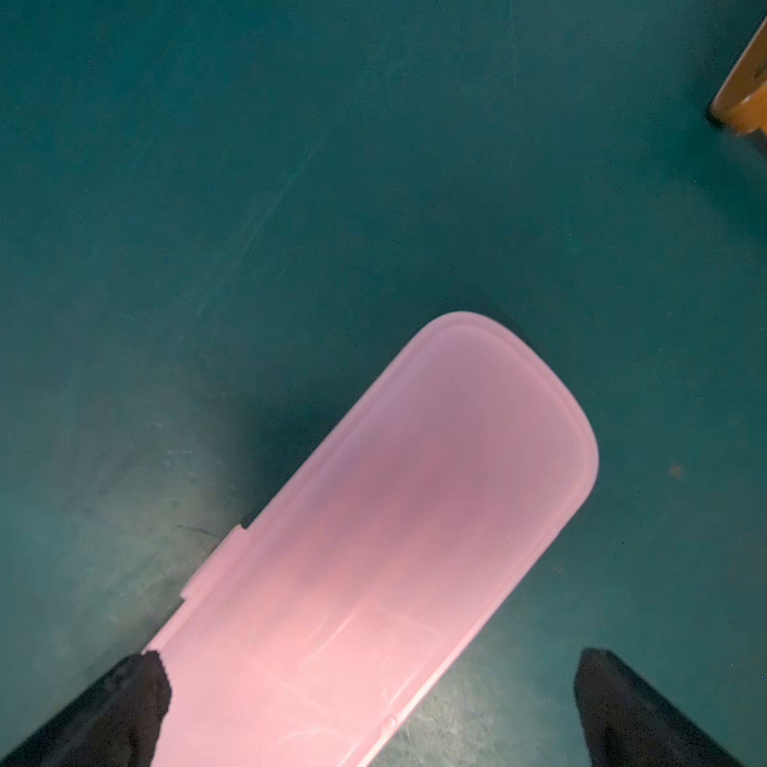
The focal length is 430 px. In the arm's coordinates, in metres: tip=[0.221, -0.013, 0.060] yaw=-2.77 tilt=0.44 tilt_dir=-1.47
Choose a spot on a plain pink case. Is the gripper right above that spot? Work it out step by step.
Plain pink case: pixel (397, 531)
Spot straight below the gripper: (354, 575)
Gap right in the picture ≈ 0.014 m
Gap up in the picture ≈ 0.013 m
Picture right, in the arm's axes = (cos(yaw), sin(yaw)) = (cos(-2.77), sin(-2.77)) = (-0.932, -0.363)
Picture up, in the arm's axes = (-sin(yaw), cos(yaw)) = (0.363, -0.932)
Move = gap right × picture right + gap up × picture up = 0.014 × (-0.932, -0.363) + 0.013 × (0.363, -0.932) = (-0.008, -0.017) m
Goal = tip + move = (0.221, -0.013) + (-0.008, -0.017) = (0.213, -0.030) m
Length of the move = √((-0.008)² + (-0.017)²) = 0.019 m
Lined up (within 0.02 m)? 0.019 < 0.02, so yes
